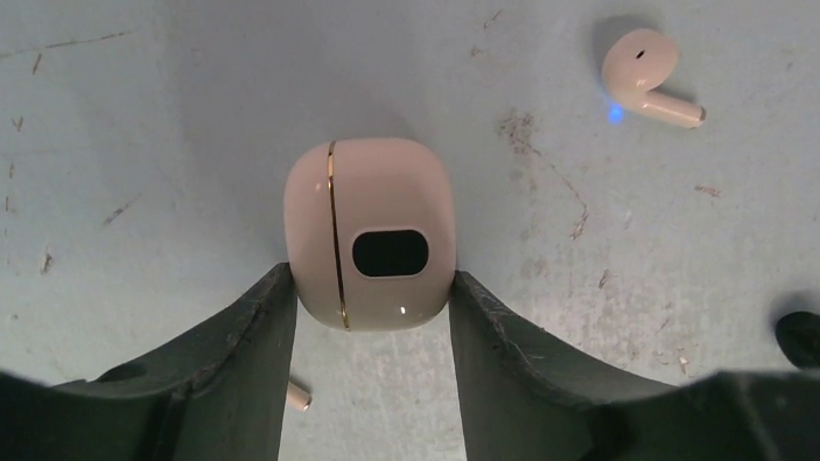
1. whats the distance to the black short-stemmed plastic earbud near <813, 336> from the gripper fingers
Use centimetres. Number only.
12.6
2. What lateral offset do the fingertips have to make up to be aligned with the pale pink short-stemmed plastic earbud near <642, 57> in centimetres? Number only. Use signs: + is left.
-6.6
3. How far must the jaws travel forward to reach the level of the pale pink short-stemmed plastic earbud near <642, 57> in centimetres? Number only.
2.8
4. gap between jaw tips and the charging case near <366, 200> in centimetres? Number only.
3.4
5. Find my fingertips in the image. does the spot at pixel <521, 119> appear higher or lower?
higher
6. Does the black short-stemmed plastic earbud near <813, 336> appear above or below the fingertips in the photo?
below
